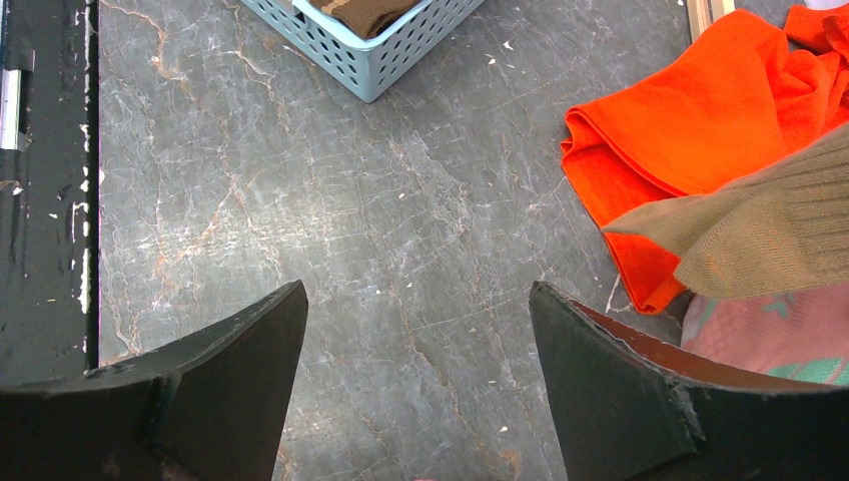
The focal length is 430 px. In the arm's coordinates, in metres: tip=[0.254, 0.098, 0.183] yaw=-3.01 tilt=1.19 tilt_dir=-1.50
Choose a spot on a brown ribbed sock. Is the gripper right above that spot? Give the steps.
Brown ribbed sock: pixel (756, 235)
Spot straight below the gripper: (385, 334)
Error right in the picture ≈ 0.141 m
Error up in the picture ≈ 0.026 m
Picture right, in the arm's axes = (cos(yaw), sin(yaw)) = (cos(-3.01), sin(-3.01)) = (-0.991, -0.131)
Picture up, in the arm's axes = (-sin(yaw), cos(yaw)) = (0.131, -0.991)
Move = error right × picture right + error up × picture up = 0.141 × (-0.991, -0.131) + 0.026 × (0.131, -0.991) = (-0.136, -0.044) m
Goal = tip + move = (0.254, 0.098) + (-0.136, -0.044) = (0.118, 0.054) m
Distance to move = √((-0.136)² + (-0.044)²) = 0.143 m
Lined up (within 0.02 m)? 0.143 ≥ 0.02, so no
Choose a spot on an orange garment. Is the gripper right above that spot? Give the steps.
Orange garment: pixel (744, 100)
Spot straight below the gripper: (385, 334)
Error right in the picture ≈ 0.284 m
Error up in the picture ≈ 0.183 m
Picture right, in the arm's axes = (cos(yaw), sin(yaw)) = (cos(-3.01), sin(-3.01)) = (-0.991, -0.131)
Picture up, in the arm's axes = (-sin(yaw), cos(yaw)) = (0.131, -0.991)
Move = error right × picture right + error up × picture up = 0.284 × (-0.991, -0.131) + 0.183 × (0.131, -0.991) = (-0.257, -0.219) m
Goal = tip + move = (0.254, 0.098) + (-0.257, -0.219) = (-0.003, -0.121) m
Distance to move = √((-0.257)² + (-0.219)²) = 0.338 m
Lined up (within 0.02 m)? 0.338 ≥ 0.02, so no
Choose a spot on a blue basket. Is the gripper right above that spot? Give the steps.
Blue basket: pixel (366, 64)
Spot straight below the gripper: (385, 334)
Error right in the picture ≈ -0.022 m
Error up in the picture ≈ 0.179 m
Picture right, in the arm's axes = (cos(yaw), sin(yaw)) = (cos(-3.01), sin(-3.01)) = (-0.991, -0.131)
Picture up, in the arm's axes = (-sin(yaw), cos(yaw)) = (0.131, -0.991)
Move = error right × picture right + error up × picture up = -0.022 × (-0.991, -0.131) + 0.179 × (0.131, -0.991) = (0.045, -0.175) m
Goal = tip + move = (0.254, 0.098) + (0.045, -0.175) = (0.299, -0.077) m
Distance to move = √(0.045² + (-0.175)²) = 0.181 m
Lined up (within 0.02 m)? 0.181 ≥ 0.02, so no
